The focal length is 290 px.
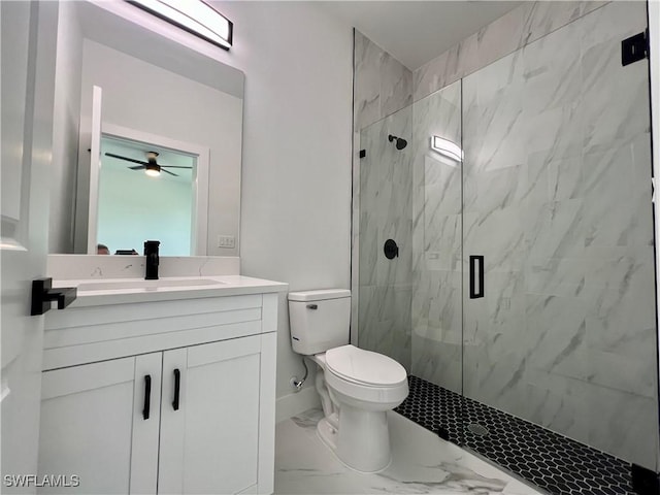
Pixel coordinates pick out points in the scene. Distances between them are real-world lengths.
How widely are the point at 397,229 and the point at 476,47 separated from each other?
149 centimetres

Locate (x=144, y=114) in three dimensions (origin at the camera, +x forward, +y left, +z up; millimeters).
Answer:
(1332, 837, 599)

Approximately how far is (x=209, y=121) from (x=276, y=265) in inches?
33.3

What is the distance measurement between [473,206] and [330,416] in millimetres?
1632

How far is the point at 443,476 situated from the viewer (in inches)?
52.0

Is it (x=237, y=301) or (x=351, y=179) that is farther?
(x=351, y=179)

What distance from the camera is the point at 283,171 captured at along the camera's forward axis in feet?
5.86

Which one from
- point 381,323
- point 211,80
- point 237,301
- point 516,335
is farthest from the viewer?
point 381,323

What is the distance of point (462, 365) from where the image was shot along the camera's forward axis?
2.03 meters

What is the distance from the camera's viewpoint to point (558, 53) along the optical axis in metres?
1.73

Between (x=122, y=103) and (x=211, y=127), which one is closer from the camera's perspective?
(x=122, y=103)

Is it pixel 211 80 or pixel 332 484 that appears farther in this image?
pixel 211 80

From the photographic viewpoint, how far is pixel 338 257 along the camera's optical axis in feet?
6.81

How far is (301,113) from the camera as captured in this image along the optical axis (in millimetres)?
1881

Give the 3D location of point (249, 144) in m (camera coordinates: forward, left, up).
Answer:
(1.65, 0.45, 0.57)

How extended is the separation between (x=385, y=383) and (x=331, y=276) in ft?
2.83

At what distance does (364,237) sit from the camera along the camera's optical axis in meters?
2.20

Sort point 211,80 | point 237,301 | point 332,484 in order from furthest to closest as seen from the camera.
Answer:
point 211,80 → point 332,484 → point 237,301

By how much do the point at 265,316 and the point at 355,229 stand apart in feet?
3.93

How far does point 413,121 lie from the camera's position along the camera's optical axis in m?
2.25

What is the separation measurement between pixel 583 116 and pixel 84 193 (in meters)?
2.50

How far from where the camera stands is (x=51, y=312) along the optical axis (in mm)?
726

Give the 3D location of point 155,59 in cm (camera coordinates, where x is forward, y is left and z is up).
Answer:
(135, 80, 86)
